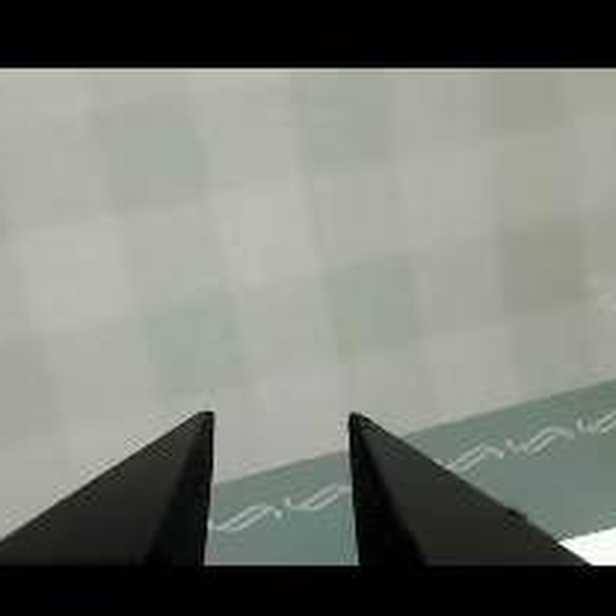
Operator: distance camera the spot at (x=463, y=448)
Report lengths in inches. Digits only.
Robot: 12.8
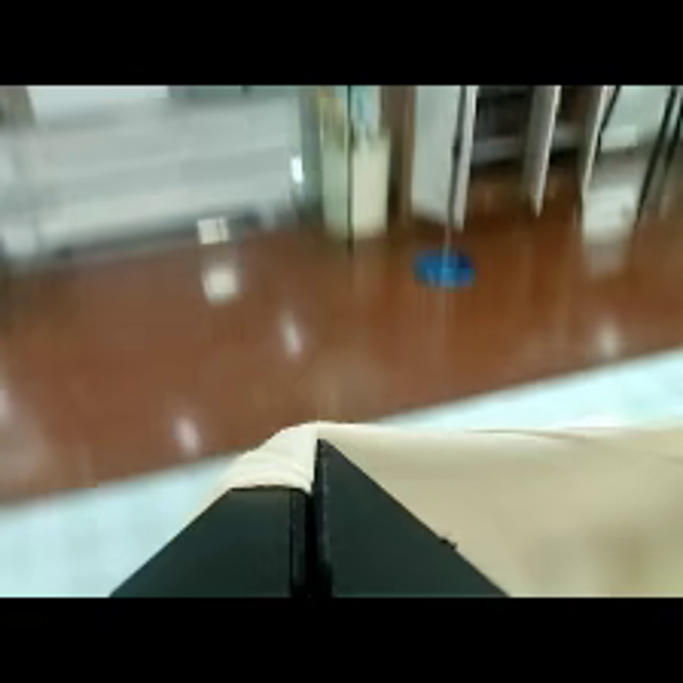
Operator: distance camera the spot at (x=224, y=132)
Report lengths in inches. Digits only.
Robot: 97.7
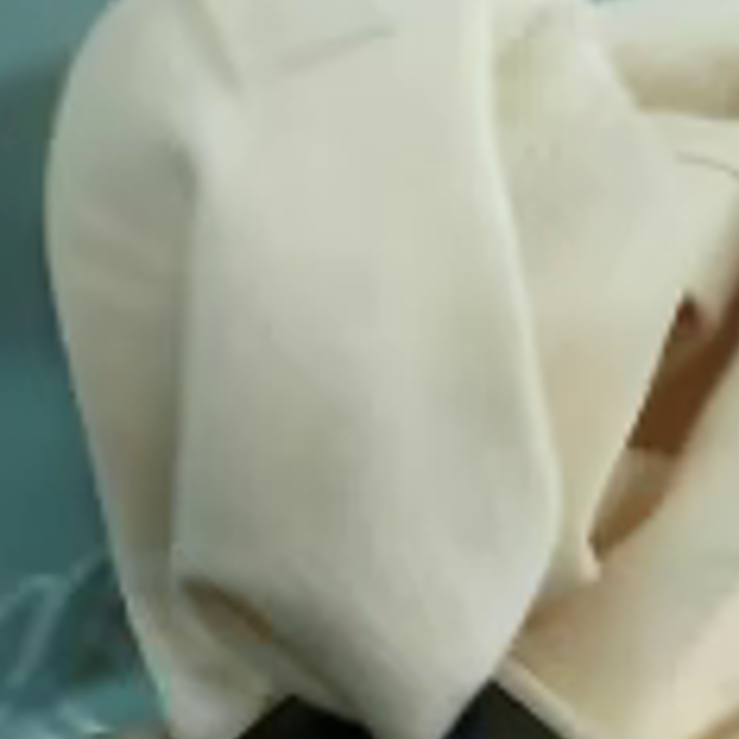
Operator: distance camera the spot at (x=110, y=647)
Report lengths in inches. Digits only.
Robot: 8.0
